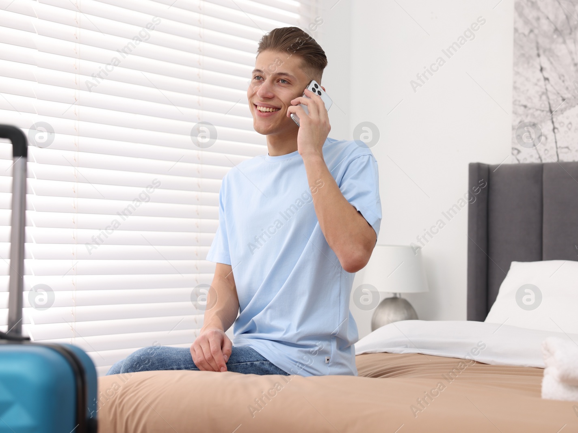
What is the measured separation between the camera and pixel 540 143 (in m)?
2.70

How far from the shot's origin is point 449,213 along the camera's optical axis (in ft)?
9.93

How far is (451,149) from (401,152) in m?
0.34

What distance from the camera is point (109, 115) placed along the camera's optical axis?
8.34 ft

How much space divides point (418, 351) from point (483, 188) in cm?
127

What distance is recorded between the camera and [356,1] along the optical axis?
11.9 feet

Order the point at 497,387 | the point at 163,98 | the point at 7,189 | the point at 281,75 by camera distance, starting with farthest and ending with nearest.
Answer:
the point at 163,98 → the point at 7,189 → the point at 281,75 → the point at 497,387

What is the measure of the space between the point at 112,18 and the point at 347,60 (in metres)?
1.67

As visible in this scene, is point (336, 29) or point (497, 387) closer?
point (497, 387)

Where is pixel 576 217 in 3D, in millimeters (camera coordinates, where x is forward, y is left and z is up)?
(2443, -1340, -4)

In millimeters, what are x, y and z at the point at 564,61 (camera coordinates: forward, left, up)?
(2632, -1383, 776)

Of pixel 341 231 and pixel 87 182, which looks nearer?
pixel 341 231

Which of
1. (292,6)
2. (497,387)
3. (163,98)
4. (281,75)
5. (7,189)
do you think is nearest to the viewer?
(497,387)

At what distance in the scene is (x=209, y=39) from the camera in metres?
2.93

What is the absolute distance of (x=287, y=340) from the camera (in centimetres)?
121

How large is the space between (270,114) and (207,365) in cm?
68

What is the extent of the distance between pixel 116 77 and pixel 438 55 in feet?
6.07

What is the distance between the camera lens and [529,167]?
2625 millimetres

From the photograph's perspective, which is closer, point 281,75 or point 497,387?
point 497,387

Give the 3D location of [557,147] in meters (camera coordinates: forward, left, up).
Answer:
(2.64, -1.35, 0.35)

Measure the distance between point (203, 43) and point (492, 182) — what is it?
5.73 ft

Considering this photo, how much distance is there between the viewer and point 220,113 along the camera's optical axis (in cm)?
298

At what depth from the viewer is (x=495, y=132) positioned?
287 cm
